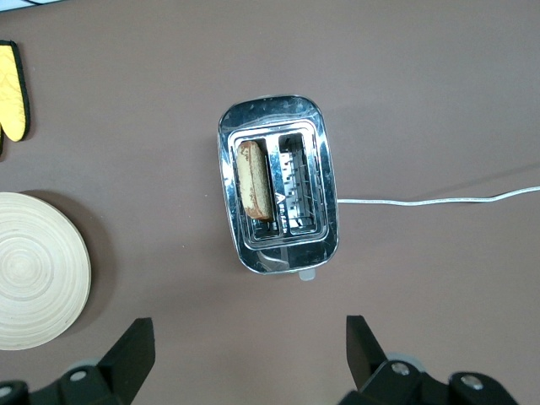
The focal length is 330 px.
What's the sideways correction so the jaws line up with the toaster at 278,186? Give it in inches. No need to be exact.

1 in to the right

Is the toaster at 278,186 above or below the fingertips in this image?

Above

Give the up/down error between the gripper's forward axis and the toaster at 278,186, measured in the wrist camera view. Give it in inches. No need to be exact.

2 in up

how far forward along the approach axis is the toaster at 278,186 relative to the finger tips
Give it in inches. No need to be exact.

Roughly 12 in

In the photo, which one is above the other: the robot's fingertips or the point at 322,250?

The point at 322,250

